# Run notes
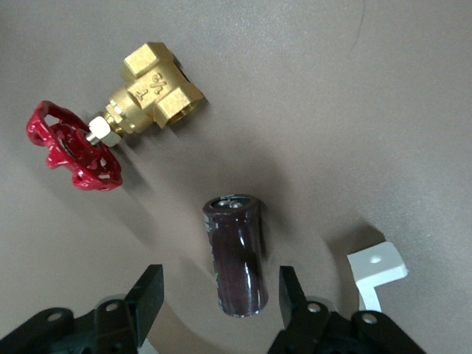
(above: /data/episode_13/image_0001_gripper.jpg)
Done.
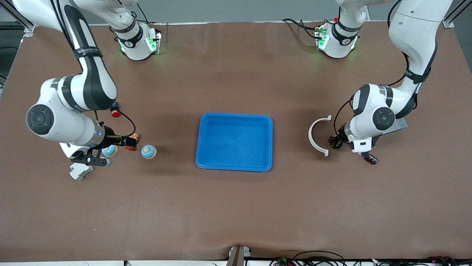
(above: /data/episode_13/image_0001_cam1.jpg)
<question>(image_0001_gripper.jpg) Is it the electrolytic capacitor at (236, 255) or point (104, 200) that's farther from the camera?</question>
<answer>Point (104, 200).</answer>
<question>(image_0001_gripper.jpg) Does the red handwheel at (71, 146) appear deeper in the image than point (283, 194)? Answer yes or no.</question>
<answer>No.</answer>
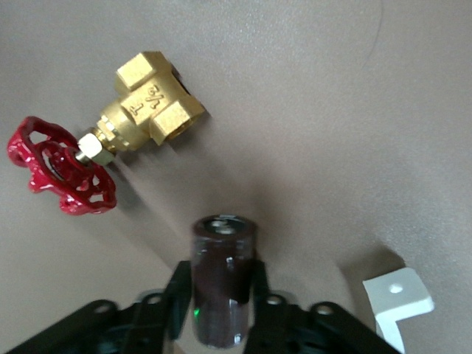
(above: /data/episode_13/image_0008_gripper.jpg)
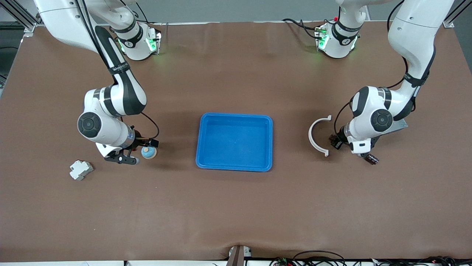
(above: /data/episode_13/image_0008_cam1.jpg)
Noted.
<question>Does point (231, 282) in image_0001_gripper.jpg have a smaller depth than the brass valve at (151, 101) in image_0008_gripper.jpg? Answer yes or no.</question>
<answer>No.</answer>
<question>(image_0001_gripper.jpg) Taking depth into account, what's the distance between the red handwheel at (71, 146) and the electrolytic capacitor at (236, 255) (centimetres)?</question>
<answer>9.5 cm.</answer>
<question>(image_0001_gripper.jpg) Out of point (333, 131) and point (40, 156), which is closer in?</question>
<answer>Point (333, 131).</answer>
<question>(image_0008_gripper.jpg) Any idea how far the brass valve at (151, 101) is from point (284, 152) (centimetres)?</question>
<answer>6.6 cm.</answer>
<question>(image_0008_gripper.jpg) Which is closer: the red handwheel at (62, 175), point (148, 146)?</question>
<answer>The red handwheel at (62, 175).</answer>
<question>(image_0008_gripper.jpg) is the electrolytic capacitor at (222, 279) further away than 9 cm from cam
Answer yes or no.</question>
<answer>Yes.</answer>
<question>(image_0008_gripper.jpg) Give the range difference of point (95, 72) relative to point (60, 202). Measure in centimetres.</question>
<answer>2.3 cm.</answer>
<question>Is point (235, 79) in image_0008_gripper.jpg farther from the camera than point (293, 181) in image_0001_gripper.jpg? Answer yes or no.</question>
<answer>No.</answer>
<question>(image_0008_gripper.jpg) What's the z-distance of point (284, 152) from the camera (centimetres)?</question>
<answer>14.1 cm.</answer>
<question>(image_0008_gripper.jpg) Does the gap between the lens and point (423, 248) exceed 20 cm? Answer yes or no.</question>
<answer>No.</answer>
